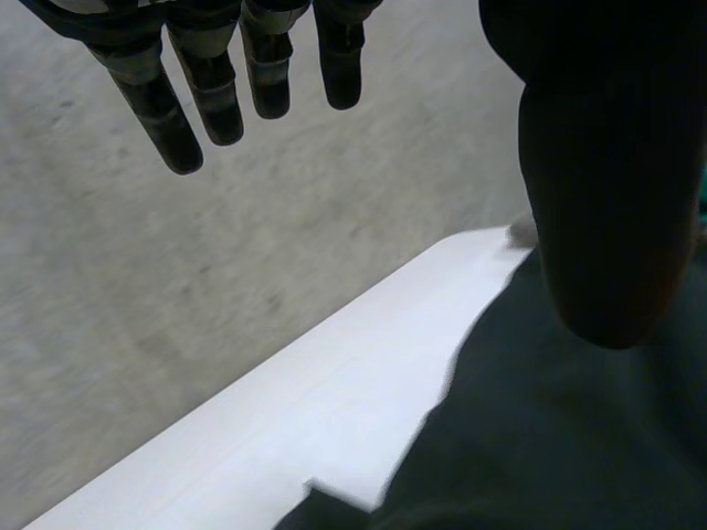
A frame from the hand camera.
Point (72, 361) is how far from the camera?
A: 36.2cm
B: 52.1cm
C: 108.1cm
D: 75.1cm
B

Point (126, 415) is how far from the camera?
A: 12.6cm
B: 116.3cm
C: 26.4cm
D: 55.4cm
D

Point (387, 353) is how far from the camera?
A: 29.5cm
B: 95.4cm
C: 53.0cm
C

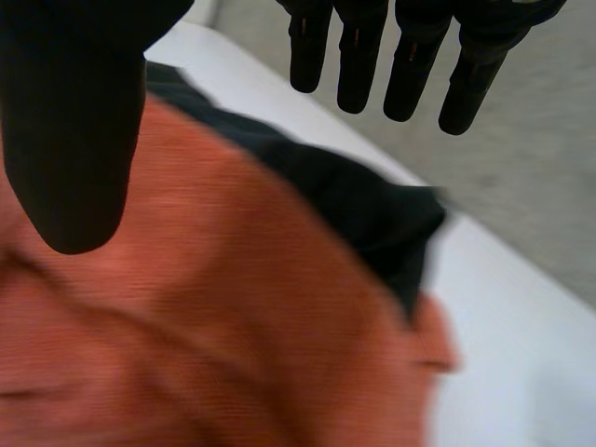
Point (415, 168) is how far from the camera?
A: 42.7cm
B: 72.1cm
B

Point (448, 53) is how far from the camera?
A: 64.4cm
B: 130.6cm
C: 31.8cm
A

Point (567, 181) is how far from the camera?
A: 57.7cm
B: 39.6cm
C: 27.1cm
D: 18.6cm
A

